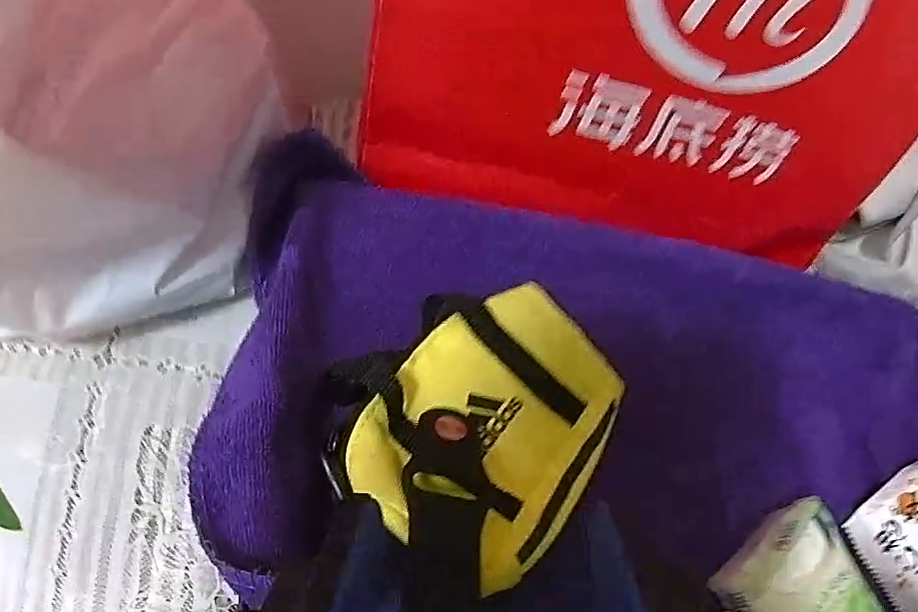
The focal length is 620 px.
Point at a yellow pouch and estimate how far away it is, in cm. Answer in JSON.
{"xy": [505, 361], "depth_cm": 21.4}
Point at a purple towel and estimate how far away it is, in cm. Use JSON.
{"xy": [772, 384], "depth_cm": 26.7}
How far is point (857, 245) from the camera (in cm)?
30.0
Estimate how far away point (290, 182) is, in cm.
21.3
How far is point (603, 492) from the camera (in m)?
0.223
